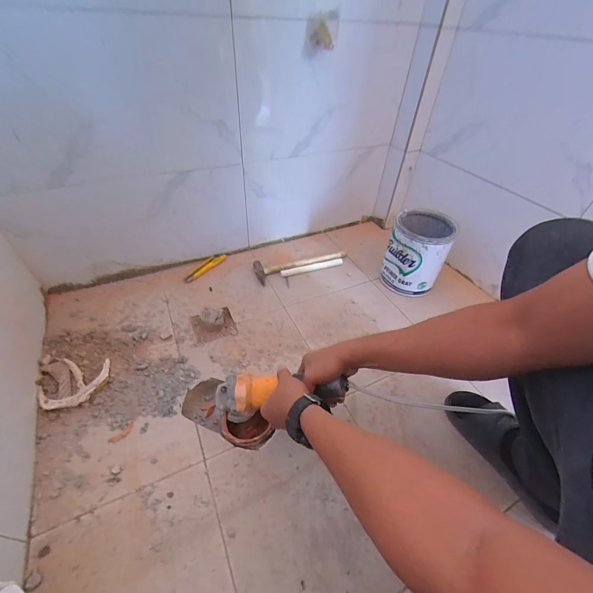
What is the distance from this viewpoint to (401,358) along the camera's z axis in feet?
1.467

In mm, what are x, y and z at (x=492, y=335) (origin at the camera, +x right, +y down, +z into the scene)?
(243, 48, 373)

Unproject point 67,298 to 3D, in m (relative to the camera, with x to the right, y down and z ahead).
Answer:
(-0.668, 0.006, 0.873)

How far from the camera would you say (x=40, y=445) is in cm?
56.8

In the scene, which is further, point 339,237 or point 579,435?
point 339,237

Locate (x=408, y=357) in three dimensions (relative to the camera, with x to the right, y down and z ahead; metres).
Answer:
(0.165, 0.090, 0.442)

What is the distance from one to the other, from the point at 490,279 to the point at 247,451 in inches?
33.77

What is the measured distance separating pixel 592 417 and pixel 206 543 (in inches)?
21.62

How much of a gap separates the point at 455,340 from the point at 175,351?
2.040 feet

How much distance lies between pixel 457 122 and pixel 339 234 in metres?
0.503

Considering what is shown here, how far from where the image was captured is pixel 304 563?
0.461m

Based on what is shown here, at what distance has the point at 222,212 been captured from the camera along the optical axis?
0.984 m

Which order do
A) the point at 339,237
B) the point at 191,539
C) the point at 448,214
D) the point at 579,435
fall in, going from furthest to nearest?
the point at 339,237 > the point at 448,214 > the point at 191,539 > the point at 579,435

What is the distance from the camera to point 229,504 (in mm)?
511

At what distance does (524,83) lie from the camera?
79.6cm

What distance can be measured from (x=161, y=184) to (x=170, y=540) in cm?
79.7

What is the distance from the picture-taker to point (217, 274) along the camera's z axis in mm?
955

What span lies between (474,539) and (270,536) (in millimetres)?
384

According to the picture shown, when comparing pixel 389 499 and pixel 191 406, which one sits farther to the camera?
pixel 191 406

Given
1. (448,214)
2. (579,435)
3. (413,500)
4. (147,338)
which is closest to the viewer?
(413,500)

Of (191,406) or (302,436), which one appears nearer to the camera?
(302,436)

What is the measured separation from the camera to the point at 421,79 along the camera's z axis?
35.89 inches

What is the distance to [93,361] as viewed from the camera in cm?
69.3
